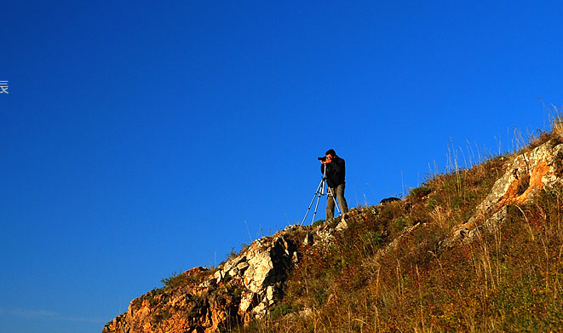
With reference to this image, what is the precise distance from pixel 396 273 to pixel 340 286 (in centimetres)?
165

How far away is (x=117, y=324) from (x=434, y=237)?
34.5 ft

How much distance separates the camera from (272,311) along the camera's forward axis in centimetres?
1450

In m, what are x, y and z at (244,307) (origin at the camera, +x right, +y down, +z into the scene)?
(-1.01, 3.79, 14.96)

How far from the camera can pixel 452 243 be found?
13040mm

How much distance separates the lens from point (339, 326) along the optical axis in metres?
10.3

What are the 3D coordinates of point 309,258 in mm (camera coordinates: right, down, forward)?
(773, 2606, 15864)

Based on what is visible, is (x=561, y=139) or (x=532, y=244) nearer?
(x=532, y=244)

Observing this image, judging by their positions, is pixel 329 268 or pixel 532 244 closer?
pixel 532 244

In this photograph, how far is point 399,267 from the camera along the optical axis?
12480 mm

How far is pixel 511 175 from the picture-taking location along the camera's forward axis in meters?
14.3

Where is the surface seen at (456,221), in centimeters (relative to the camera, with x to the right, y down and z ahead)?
(442, 138, 1455)

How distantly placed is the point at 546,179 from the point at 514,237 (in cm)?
273

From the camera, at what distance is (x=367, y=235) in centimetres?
1568

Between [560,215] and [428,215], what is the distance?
4.40 metres

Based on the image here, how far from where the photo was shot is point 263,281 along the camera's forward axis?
15.3 m

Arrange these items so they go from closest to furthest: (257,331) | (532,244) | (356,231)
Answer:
1. (532,244)
2. (257,331)
3. (356,231)

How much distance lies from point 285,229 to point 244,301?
329 cm

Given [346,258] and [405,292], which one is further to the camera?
[346,258]

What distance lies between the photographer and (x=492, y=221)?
12.7 metres

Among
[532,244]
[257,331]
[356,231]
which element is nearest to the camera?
[532,244]

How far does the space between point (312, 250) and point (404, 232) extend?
264cm

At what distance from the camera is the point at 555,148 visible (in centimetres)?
1403
